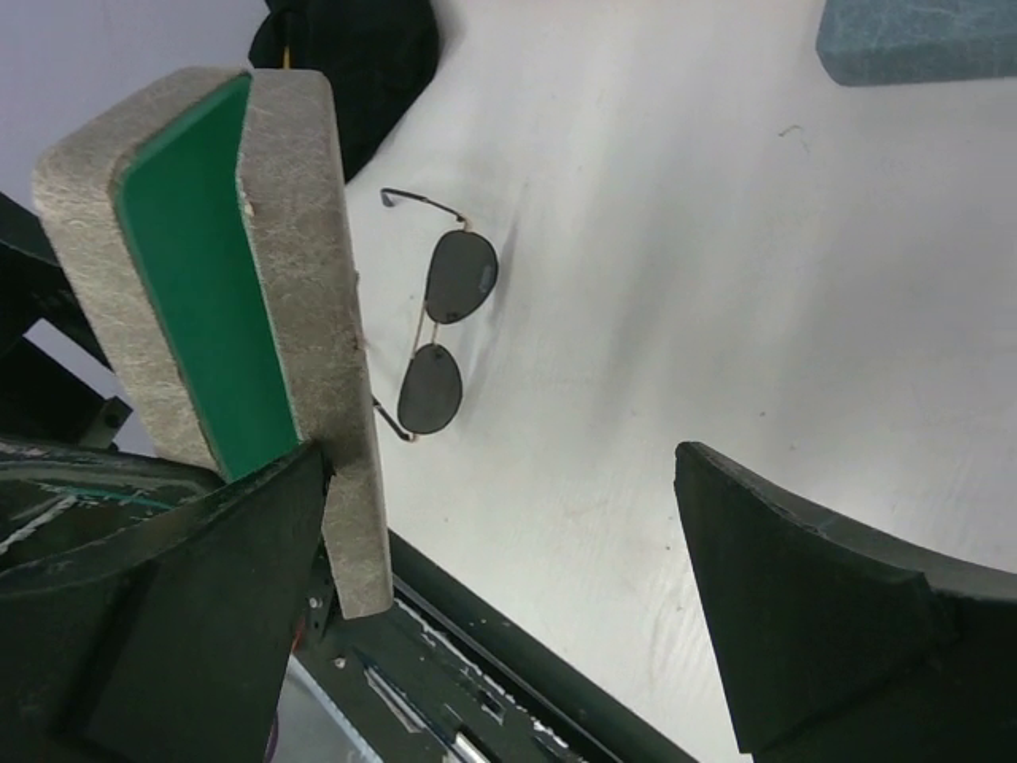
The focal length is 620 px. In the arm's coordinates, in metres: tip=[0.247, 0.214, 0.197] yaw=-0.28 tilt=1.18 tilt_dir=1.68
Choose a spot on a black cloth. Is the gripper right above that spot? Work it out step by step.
Black cloth: pixel (375, 48)
Going straight down, the gripper lands at: (774, 460)
Error right in the picture ≈ -0.271 m
Error up in the picture ≈ 0.324 m
Picture right, in the arm's axes = (cos(yaw), sin(yaw)) = (cos(-0.28), sin(-0.28)) = (0.961, -0.276)
Picture up, in the arm's axes = (-sin(yaw), cos(yaw)) = (0.276, 0.961)
Move = error right × picture right + error up × picture up = -0.271 × (0.961, -0.276) + 0.324 × (0.276, 0.961) = (-0.171, 0.386) m
Goal = tip + move = (0.247, 0.214) + (-0.171, 0.386) = (0.076, 0.600) m
Length of the move = √((-0.171)² + 0.386²) = 0.422 m
Lined up (within 0.02 m)? 0.422 ≥ 0.02, so no
